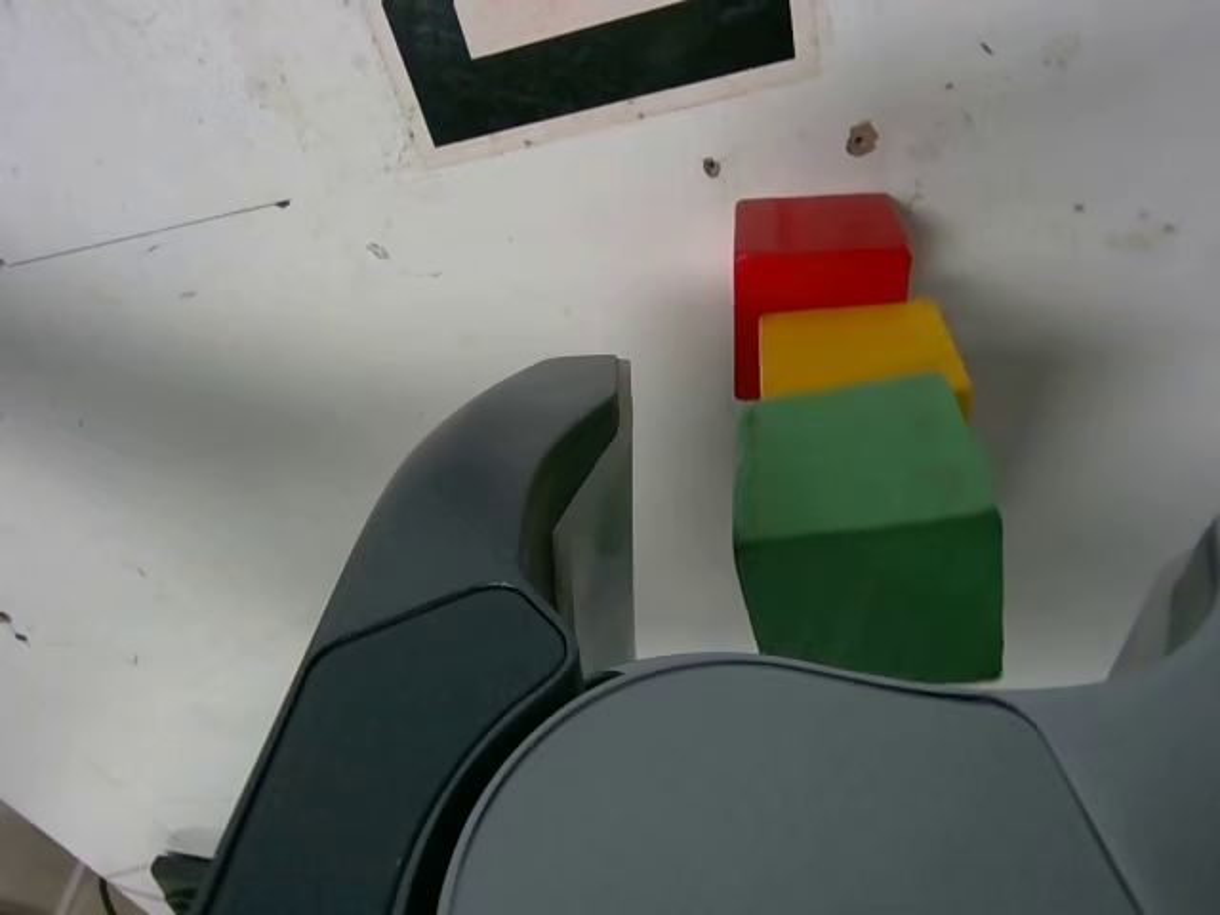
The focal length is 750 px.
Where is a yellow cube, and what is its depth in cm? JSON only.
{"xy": [824, 347], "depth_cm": 16.4}
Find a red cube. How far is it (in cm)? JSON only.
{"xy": [807, 252], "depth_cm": 17.1}
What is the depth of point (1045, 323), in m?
0.212
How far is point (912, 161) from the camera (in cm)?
19.1
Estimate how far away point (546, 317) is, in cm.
23.3
